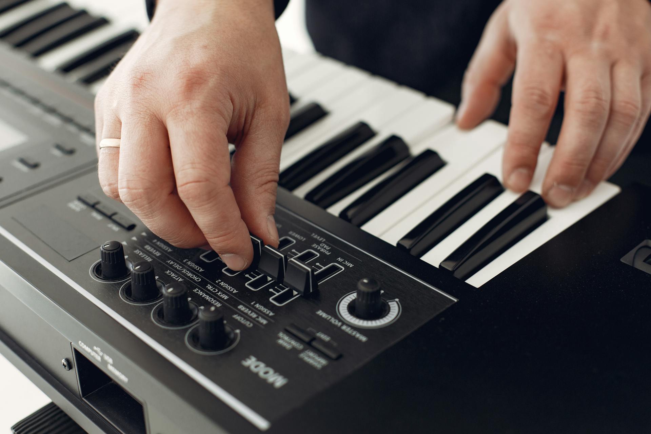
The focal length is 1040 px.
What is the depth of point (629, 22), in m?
0.536
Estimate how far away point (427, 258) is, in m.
0.466
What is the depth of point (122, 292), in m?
0.431
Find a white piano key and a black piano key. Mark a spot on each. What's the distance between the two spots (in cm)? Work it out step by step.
White piano key: at (398, 127), depth ≈ 57.5 cm
Black piano key: at (497, 235), depth ≈ 47.4 cm
Difference across the image ≈ 7.0 cm
Depth difference = 57.5 − 47.4 = 10.1 cm
Distance = √(difference across the image² + depth difference²) = √(7.0² + 10.1²) = 12.3 cm
